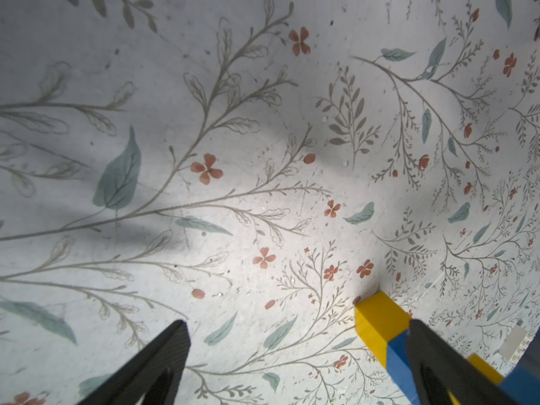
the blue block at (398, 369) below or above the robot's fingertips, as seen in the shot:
below
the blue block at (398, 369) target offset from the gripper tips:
0.075m right / 0.087m down / 0.033m forward
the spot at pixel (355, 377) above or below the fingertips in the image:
below
